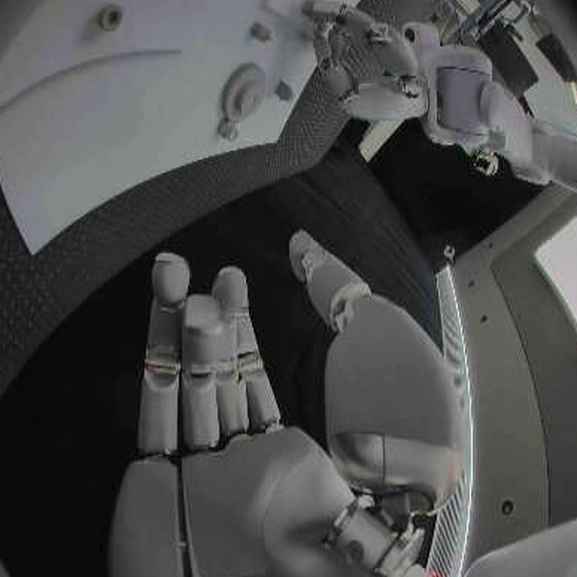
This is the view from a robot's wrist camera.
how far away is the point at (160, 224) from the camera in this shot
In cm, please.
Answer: 26cm
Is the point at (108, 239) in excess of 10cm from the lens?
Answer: yes
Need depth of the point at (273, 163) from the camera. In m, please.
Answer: 0.45m
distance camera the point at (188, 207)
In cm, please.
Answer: 29cm
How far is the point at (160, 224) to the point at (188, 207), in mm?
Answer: 55mm
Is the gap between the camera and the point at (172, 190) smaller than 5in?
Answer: no
